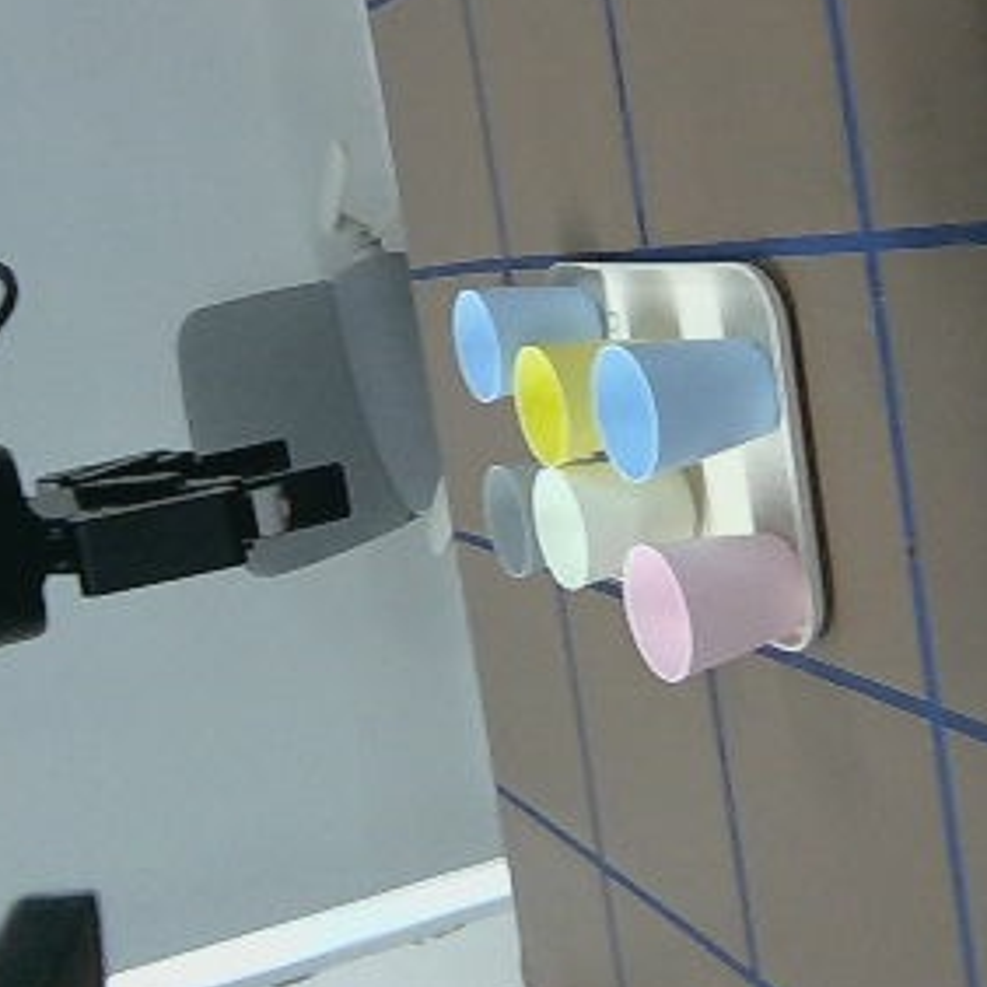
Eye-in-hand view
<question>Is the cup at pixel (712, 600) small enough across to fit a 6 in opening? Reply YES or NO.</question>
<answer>YES</answer>
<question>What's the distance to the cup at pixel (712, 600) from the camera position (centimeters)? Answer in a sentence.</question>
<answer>In camera coordinates, the cup at pixel (712, 600) has a depth of 87.6 cm.</answer>
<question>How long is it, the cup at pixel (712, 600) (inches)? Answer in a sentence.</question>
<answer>In the real world, the longest dimension of the cup at pixel (712, 600) is about 4.1 in.</answer>
